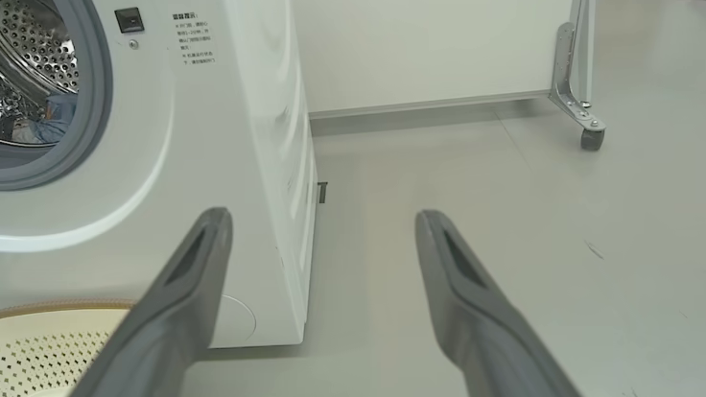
farther from camera: point 112,13 than point 105,134? no
Depth estimate for point 576,84, please. (Unit: centimeters) 121.5 centimetres
Camera-to-point 78,216 range in centimeters? 53.1 centimetres
How far is point 280,103 away from point 576,84 in centimeters? 88.2 centimetres
